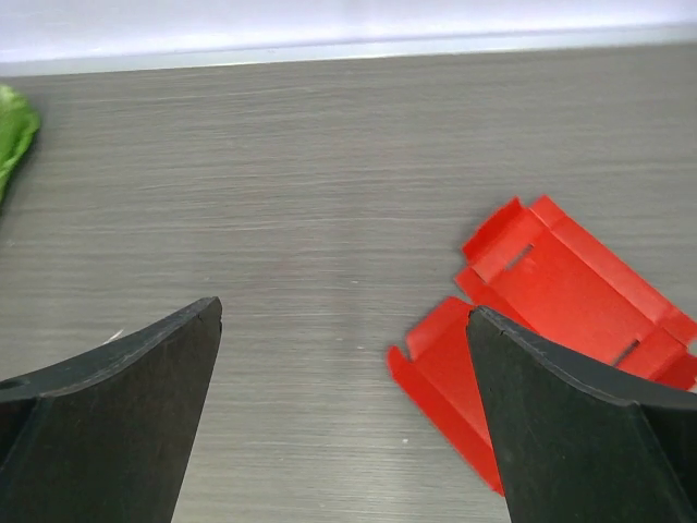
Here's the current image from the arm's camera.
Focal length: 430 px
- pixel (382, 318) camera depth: 40.9 cm.
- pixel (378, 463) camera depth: 37.5 cm.
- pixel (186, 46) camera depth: 51.6 cm.
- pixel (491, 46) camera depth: 47.7 cm.
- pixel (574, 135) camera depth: 43.8 cm.
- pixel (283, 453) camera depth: 38.6 cm.
